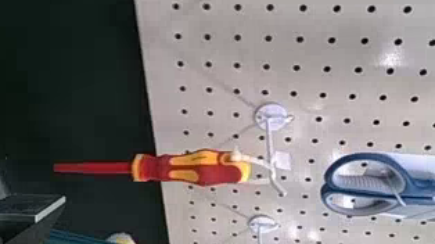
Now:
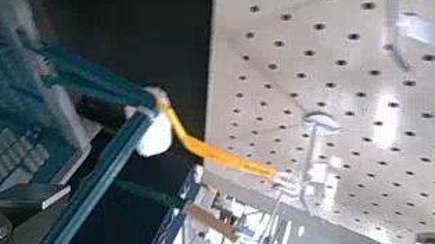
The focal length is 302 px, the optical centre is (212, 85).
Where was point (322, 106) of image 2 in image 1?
[258, 209]
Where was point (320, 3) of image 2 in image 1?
[231, 141]
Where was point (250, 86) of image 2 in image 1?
[199, 208]
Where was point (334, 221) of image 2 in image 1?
out of view
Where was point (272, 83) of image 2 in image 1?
[215, 202]
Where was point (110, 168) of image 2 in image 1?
out of view
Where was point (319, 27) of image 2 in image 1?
hidden
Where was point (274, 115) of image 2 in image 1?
[225, 227]
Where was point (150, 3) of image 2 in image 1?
[104, 160]
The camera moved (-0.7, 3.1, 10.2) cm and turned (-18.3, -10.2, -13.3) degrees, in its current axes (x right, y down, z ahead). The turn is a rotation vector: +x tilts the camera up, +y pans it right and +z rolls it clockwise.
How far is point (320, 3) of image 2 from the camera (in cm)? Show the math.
Same point in image 1: (231, 141)
Lens distortion: small
With the camera's turn undone = (231, 141) rotated by (18.3, 10.2, 13.3) degrees = (283, 54)
Disparity in y = 54 - 3 = 51 px
Pixels from centre = 54 - 85 = -31 px
Depth = (focal length * move down - pixels from centre * move ahead) / disparity = (302 * 3.1 - (-31) * 10.2) / 51 = (936.2 - (-316.2)) / 51 = 1252.4 / 51 = 24.6 cm
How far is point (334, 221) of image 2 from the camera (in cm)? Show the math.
Same point in image 1: out of view, so can't triangulate
Depth ≈ 45.4 cm
